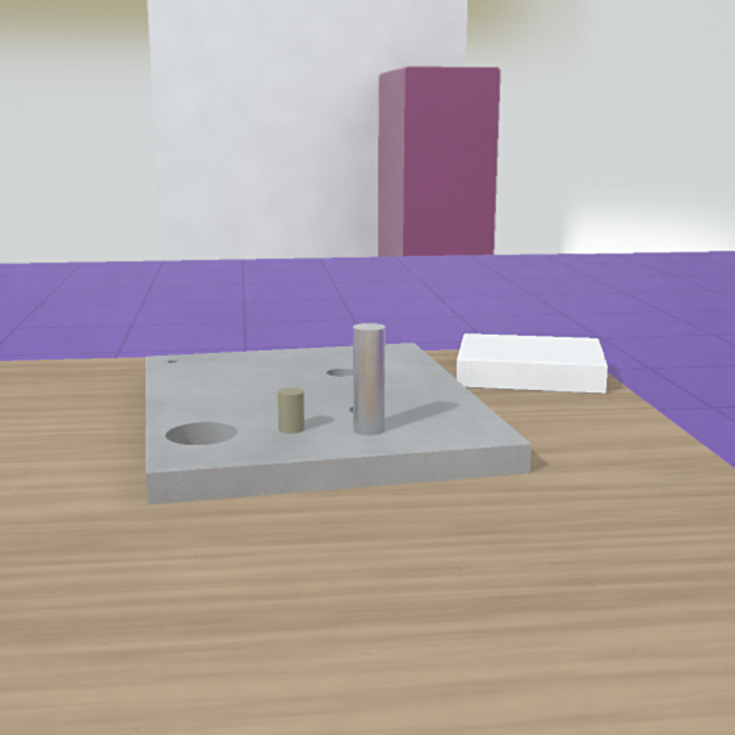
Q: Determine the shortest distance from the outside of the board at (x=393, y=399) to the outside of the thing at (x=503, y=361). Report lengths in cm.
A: 0.7
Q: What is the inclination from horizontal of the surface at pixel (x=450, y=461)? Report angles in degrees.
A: 90
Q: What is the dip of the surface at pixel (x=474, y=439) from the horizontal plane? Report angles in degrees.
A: 0
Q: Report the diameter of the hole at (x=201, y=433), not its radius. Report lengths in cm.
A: 2.2
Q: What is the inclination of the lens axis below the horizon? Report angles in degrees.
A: 15
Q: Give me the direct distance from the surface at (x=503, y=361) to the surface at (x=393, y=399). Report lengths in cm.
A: 6.4
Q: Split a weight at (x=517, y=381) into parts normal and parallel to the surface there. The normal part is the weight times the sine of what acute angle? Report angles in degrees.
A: 0
